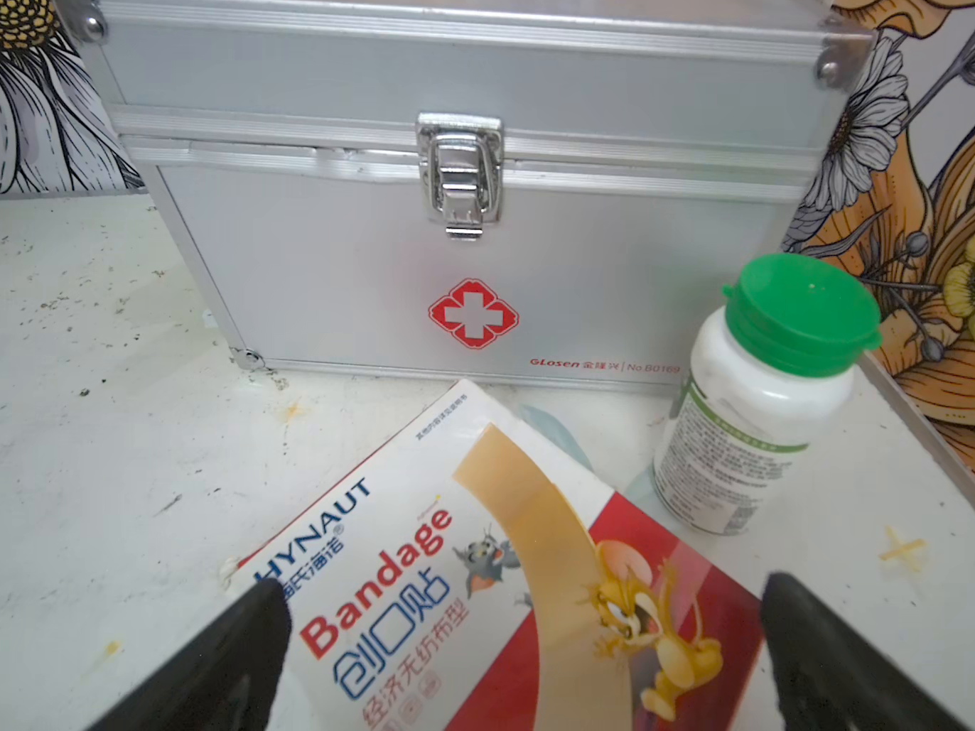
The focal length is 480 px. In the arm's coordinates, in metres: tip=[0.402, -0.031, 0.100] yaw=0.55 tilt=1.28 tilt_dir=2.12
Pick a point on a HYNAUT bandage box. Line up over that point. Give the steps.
HYNAUT bandage box: at (481, 579)
Spot straight below the gripper: (521, 670)
Offset right in the picture ≈ -0.013 m
Offset up in the picture ≈ 0.022 m
Picture right, in the arm's axes = (cos(yaw), sin(yaw)) = (cos(0.55), sin(0.55)) = (0.853, 0.523)
Picture up, in the arm's axes = (-sin(yaw), cos(yaw)) = (-0.523, 0.853)
Move = offset right × picture right + offset up × picture up = -0.013 × (0.853, 0.523) + 0.022 × (-0.523, 0.853) = (-0.023, 0.012) m
Goal = tip + move = (0.402, -0.031) + (-0.023, 0.012) = (0.379, -0.019) m
Length of the move = √((-0.023)² + 0.012²) = 0.026 m
Lined up before the move (within 0.02 m)? 0.026 ≥ 0.02, so no
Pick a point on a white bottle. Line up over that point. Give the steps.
White bottle: at (753, 411)
Spot straight below the gripper: (521, 670)
Offset right in the picture ≈ 0.072 m
Offset up in the picture ≈ 0.058 m
Picture right, in the arm's axes = (cos(yaw), sin(yaw)) = (cos(0.55), sin(0.55)) = (0.853, 0.523)
Picture up, in the arm's axes = (-sin(yaw), cos(yaw)) = (-0.523, 0.853)
Move = offset right × picture right + offset up × picture up = 0.072 × (0.853, 0.523) + 0.058 × (-0.523, 0.853) = (0.031, 0.087) m
Goal = tip + move = (0.402, -0.031) + (0.031, 0.087) = (0.433, 0.056) m
Length of the move = √(0.031² + 0.087²) = 0.092 m
Lined up before the move (within 0.02 m)? 0.092 ≥ 0.02, so no
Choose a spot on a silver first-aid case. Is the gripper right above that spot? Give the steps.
Silver first-aid case: at (467, 174)
Spot straight below the gripper: (521, 670)
Offset right in the picture ≈ -0.022 m
Offset up in the picture ≈ 0.121 m
Picture right, in the arm's axes = (cos(yaw), sin(yaw)) = (cos(0.55), sin(0.55)) = (0.853, 0.523)
Picture up, in the arm's axes = (-sin(yaw), cos(yaw)) = (-0.523, 0.853)
Move = offset right × picture right + offset up × picture up = -0.022 × (0.853, 0.523) + 0.121 × (-0.523, 0.853) = (-0.082, 0.092) m
Goal = tip + move = (0.402, -0.031) + (-0.082, 0.092) = (0.320, 0.061) m
Length of the move = √((-0.082)² + 0.092²) = 0.123 m
Lined up (within 0.02 m)? 0.123 ≥ 0.02, so no
